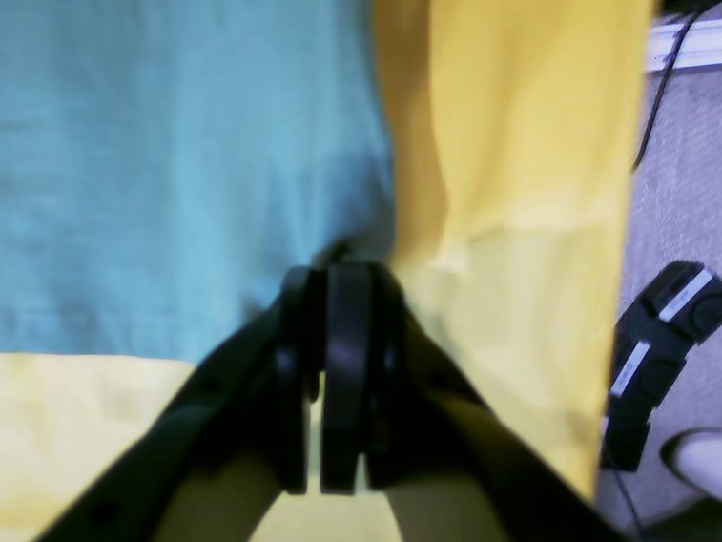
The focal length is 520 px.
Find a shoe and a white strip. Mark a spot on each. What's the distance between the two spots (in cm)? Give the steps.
Shoe: pixel (721, 460), depth ≈ 86.9 cm
White strip: pixel (704, 276), depth ≈ 83.9 cm
Difference across the image ≈ 31.3 cm
Depth difference = 86.9 − 83.9 = 3.0 cm
Distance = √(difference across the image² + depth difference²) = √(31.3² + 3.0²) = 31.4 cm
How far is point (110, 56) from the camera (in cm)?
18.2
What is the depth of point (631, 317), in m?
0.873
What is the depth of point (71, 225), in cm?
19.7
